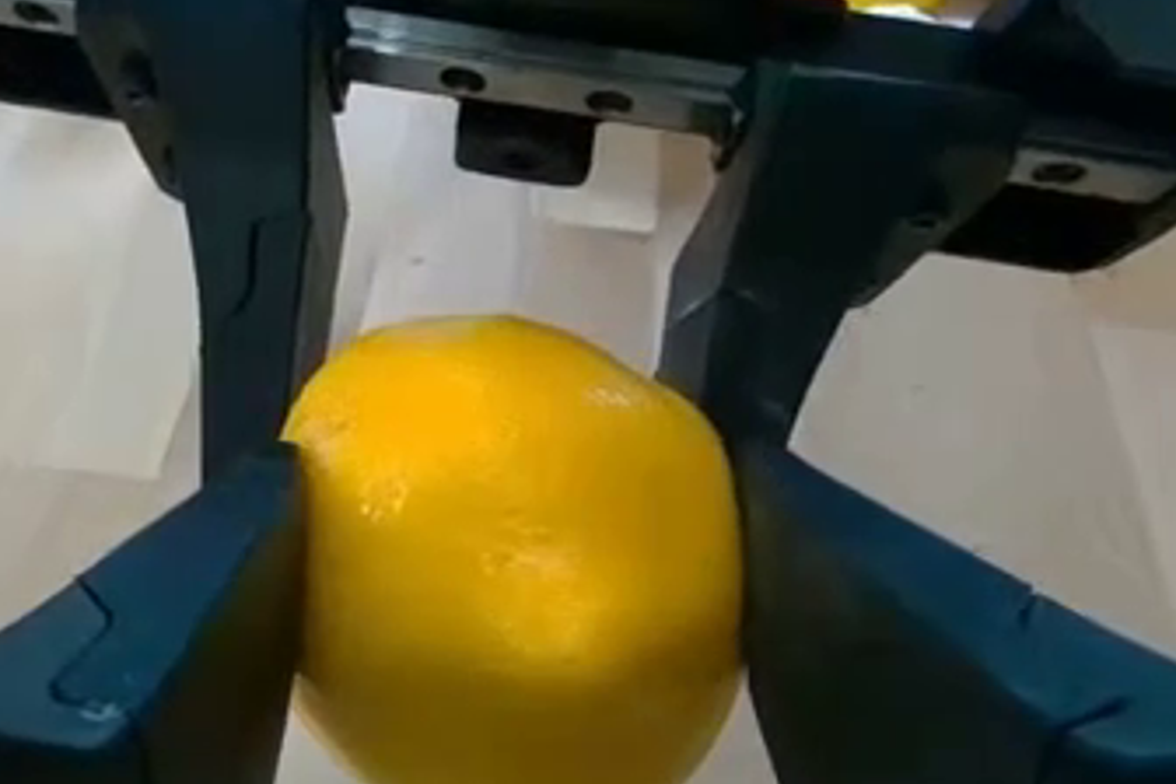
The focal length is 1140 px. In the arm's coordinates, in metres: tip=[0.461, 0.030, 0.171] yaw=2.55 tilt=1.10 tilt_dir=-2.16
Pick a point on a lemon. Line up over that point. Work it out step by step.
Lemon: at (516, 572)
Spot straight below the gripper: (528, 495)
Gap right in the image ≈ -0.002 m
Gap up in the image ≈ -0.015 m
Image right, in the arm's axes = (cos(yaw), sin(yaw)) = (cos(2.55), sin(2.55)) = (-0.830, 0.558)
Image up, in the arm's axes = (-sin(yaw), cos(yaw)) = (-0.558, -0.830)
Move = gap right * image right + gap up * image up = -0.002 * (-0.830, 0.558) + (-0.015) * (-0.558, -0.830) = (0.010, 0.011) m
New position = tip + move = (0.461, 0.030) + (0.010, 0.011) = (0.471, 0.041) m
Distance to move = sqrt(0.010^2 + 0.011^2) = 0.015 m
Lined up before moving (within 0.02 m)? 0.015 < 0.02, so yes
